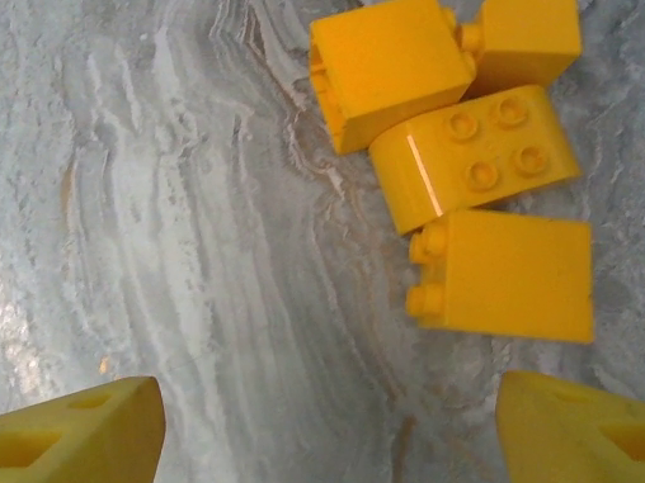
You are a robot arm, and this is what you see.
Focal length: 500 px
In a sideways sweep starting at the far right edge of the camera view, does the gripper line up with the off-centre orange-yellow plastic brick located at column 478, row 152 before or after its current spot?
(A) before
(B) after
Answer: (A) before
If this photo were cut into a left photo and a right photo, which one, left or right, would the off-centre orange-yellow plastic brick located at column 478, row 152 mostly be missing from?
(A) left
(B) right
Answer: (A) left
